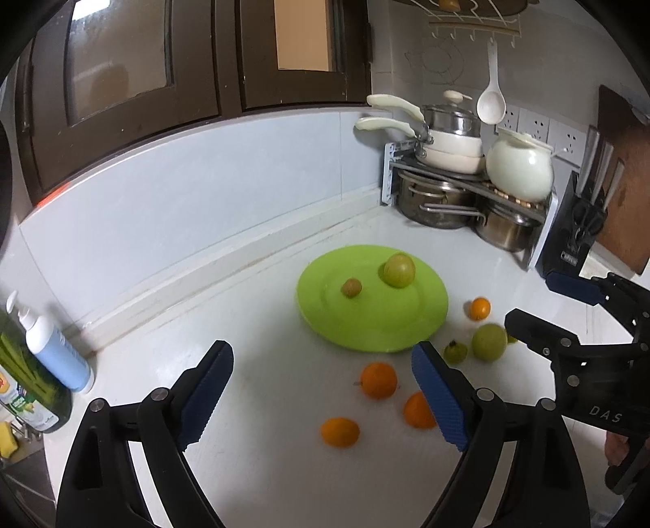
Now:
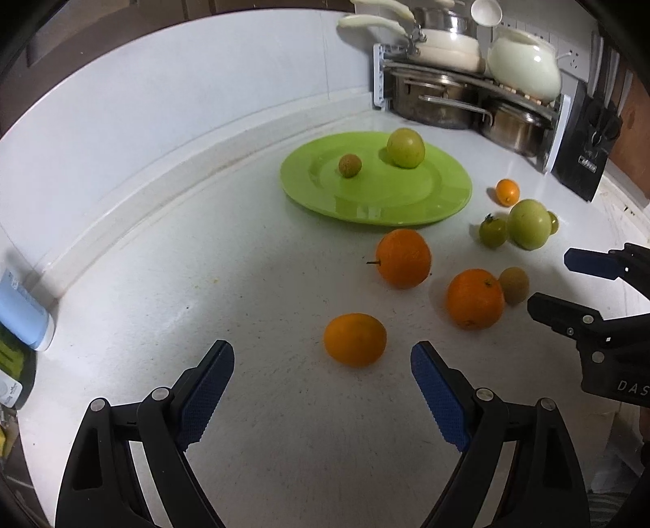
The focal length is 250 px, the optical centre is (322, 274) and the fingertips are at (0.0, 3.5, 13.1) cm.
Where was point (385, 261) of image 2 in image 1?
[366, 382]
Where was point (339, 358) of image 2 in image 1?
[330, 441]
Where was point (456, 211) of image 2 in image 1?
[432, 331]
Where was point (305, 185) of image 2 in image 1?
[315, 305]
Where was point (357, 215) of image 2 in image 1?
[352, 340]
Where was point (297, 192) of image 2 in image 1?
[308, 313]
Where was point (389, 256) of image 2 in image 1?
[370, 381]
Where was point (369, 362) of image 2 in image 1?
[351, 444]
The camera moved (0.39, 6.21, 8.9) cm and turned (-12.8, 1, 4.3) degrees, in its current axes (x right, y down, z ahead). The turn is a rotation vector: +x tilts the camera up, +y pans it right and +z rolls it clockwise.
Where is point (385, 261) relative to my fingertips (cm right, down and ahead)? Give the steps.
Match in image 1: (366, 382)
Lens distortion: too large to triangulate
Estimated depth ≈ 16.2 cm
Right of the camera = (x − centre x) × depth / focal length = (385 − 322) × 16.2 / 250 = 4.1 cm
Down from the camera = (y − centre y) × depth / focal length = (261 − 274) × 16.2 / 250 = -0.8 cm
Offset = (right, down, depth) − fingertips = (4.1, -0.8, 16.2) − (0.0, 3.5, 13.1) = (4.1, -4.3, 3.1) cm
Between the fingers? no
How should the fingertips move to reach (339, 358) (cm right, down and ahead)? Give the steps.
Match in image 1: (330, 441)
Lens distortion: too large to triangulate
Estimated depth ≈ 13.5 cm
Right of the camera ≈ 1.0 cm
Down from the camera ≈ 4.7 cm
Offset = (right, down, depth) − fingertips = (1.0, 4.7, 13.5) − (0.0, 3.5, 13.1) = (1.0, 1.2, 0.4) cm
Between the fingers? maybe
